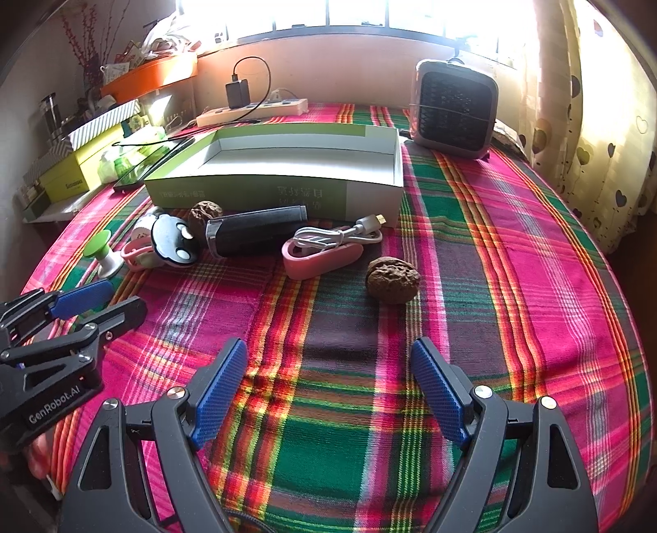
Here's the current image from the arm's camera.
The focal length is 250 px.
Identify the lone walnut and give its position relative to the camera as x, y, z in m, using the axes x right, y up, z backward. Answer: (0.033, -0.002, -0.122)
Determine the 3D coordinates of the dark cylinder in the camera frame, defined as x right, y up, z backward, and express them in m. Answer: (-0.045, 0.024, -0.151)
